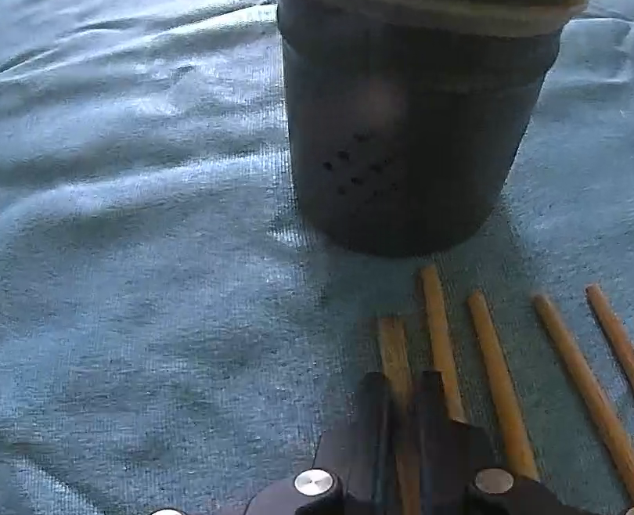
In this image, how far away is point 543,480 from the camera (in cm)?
11.3

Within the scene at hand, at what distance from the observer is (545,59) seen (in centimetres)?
9.9

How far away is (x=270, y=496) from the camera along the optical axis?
0.255 ft

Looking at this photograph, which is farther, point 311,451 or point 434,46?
point 311,451

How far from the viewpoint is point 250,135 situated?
19.2 centimetres

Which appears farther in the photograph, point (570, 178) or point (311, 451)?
point (570, 178)

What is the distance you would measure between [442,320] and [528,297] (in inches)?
1.27

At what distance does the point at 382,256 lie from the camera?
155 mm

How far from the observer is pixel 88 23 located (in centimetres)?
26.5

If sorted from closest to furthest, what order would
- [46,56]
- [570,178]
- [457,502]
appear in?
[457,502] → [570,178] → [46,56]

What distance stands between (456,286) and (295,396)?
6.2 cm

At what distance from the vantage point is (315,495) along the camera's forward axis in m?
0.08

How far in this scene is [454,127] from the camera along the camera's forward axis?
10.8cm

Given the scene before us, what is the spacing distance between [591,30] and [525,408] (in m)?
0.24

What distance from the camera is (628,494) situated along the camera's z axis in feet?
0.35

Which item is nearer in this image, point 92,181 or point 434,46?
point 434,46

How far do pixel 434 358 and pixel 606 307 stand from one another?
0.203 ft

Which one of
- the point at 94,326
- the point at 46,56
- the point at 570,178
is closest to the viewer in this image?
the point at 94,326

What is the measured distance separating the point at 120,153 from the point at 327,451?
6.15 inches

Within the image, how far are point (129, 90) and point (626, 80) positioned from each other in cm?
25.9

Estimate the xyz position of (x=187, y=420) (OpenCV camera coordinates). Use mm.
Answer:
(-39, 46, 131)

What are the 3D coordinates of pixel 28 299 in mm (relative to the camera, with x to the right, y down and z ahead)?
(-108, 15, 155)

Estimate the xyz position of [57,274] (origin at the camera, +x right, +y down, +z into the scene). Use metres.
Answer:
(-0.097, 0.006, 0.160)
